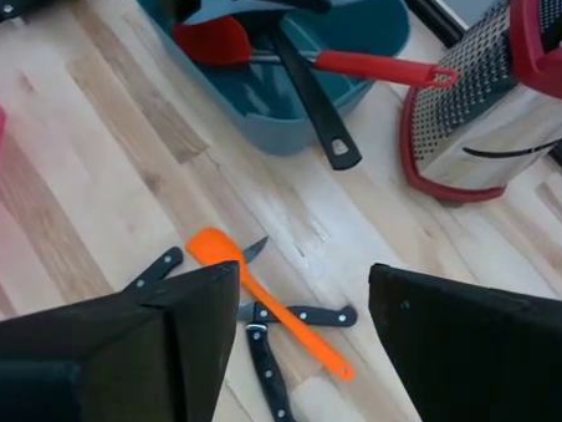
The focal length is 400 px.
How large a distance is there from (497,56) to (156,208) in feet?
1.145

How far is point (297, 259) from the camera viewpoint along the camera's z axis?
0.430 metres

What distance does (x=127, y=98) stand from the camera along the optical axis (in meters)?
0.472

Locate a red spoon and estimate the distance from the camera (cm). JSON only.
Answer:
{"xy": [371, 66], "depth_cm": 33.7}

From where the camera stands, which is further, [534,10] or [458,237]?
[458,237]

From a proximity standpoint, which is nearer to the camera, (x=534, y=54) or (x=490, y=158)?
(x=534, y=54)

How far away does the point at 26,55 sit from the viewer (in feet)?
1.576

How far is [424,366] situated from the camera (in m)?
0.085

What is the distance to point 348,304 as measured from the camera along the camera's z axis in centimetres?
42.0

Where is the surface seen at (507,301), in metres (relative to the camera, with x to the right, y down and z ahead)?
(0.038, 0.015, 0.068)

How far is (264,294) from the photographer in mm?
403

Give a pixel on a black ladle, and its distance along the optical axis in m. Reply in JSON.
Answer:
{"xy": [301, 91], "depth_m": 0.354}

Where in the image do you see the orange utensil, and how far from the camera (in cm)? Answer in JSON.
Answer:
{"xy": [265, 301], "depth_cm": 40.0}

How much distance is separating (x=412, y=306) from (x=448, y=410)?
21 mm

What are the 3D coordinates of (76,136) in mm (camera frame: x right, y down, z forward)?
(-236, -86, 455)

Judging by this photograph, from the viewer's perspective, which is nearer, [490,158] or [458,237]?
[490,158]

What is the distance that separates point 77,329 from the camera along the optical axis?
5.0 cm

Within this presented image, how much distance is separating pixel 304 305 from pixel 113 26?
412 mm

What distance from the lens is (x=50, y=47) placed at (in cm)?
48.5

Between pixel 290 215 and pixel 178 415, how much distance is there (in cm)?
37.9
